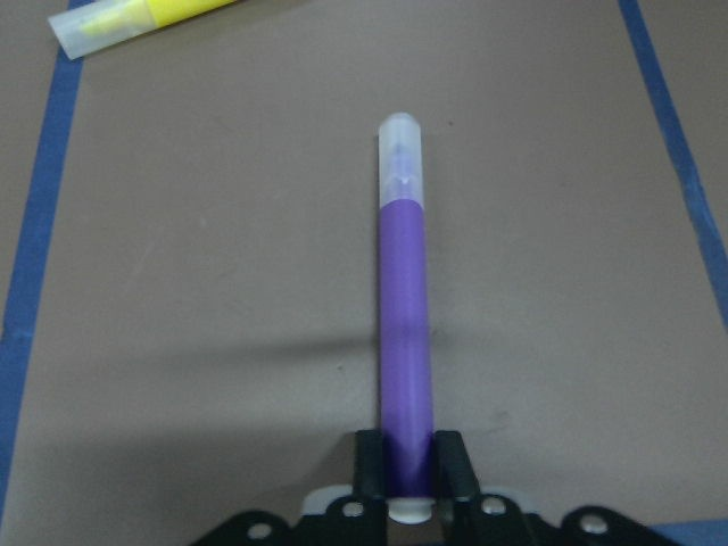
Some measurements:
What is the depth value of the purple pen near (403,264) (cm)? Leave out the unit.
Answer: 17.3
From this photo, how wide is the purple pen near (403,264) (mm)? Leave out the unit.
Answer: 15
